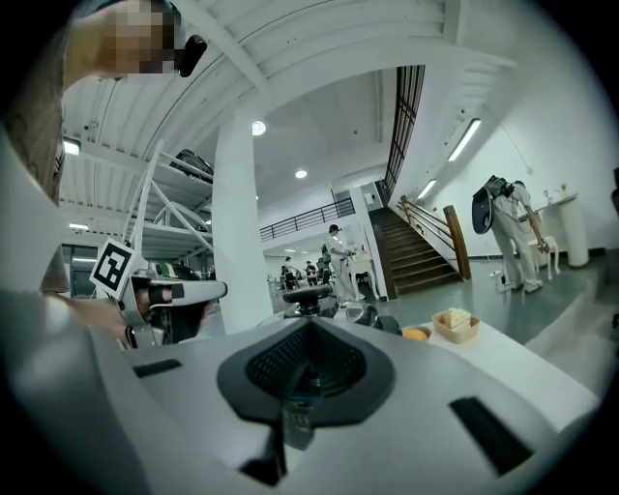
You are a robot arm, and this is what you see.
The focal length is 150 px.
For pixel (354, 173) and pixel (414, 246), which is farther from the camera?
pixel (354, 173)
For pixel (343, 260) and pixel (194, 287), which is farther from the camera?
pixel (343, 260)
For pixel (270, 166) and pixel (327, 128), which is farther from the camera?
pixel (270, 166)
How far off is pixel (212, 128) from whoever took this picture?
1.14 meters
